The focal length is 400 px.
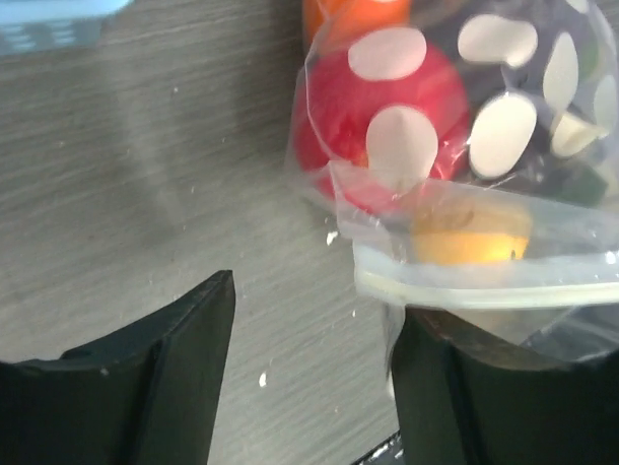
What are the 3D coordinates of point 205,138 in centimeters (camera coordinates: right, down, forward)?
(-5.8, -5.2, 22.1)

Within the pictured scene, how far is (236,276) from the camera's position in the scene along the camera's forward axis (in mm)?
244

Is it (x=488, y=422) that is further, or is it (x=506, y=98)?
(x=506, y=98)

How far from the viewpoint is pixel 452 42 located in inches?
5.99

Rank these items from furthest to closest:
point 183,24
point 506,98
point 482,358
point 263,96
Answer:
point 263,96 > point 183,24 > point 506,98 > point 482,358

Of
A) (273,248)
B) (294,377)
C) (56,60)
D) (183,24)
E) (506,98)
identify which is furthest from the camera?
(294,377)

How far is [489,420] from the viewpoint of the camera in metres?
0.060

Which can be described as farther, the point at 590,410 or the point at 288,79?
the point at 288,79

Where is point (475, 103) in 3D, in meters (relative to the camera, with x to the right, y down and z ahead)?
(0.063, -0.049, 0.149)

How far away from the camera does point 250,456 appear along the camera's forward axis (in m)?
0.274

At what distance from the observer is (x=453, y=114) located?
0.483ft

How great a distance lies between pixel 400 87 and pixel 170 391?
0.413 feet

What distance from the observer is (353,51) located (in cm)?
15.5

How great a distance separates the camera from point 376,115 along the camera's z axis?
148mm

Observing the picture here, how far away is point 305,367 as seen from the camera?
0.282 metres

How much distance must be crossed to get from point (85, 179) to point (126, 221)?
0.028 meters

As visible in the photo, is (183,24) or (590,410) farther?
(183,24)

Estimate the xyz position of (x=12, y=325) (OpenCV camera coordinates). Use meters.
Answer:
(-0.146, 0.046, 0.195)

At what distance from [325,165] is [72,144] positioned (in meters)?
0.128

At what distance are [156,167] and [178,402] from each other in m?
0.154

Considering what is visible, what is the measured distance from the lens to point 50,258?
0.197 m

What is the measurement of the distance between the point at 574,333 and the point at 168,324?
46.2cm
